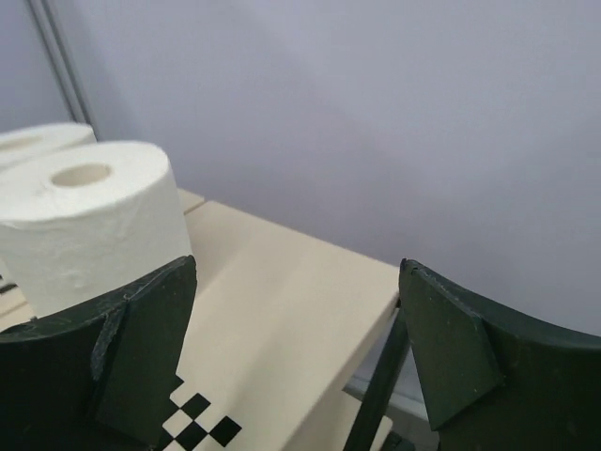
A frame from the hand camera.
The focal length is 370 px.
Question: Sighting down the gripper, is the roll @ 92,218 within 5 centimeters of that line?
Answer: No.

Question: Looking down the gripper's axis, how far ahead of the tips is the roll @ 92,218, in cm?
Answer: 4.2 centimeters.

